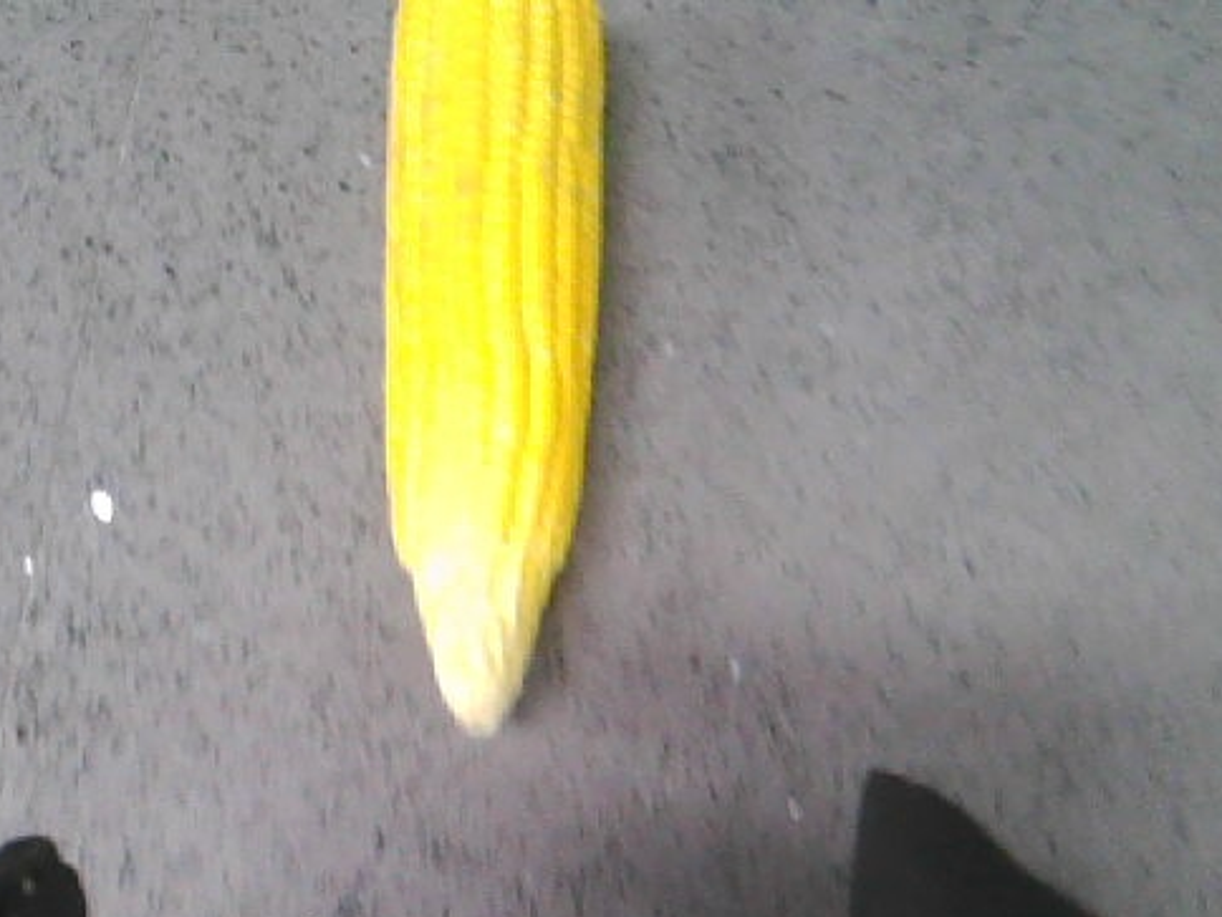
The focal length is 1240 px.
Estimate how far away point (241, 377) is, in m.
0.307
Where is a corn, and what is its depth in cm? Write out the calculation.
Pixel: (498, 77)
Edges: (387, 364), (591, 368)
Size in the image = √((591 − 387)² + (368 − 364)²) = 204 px
Physical size ≈ 4.4 cm
Distance = focal length × physical size ÷ size in the image = 1240 × 4.4 ÷ 204 = 26.7 cm
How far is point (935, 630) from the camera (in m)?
0.284
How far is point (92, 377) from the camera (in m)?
0.307
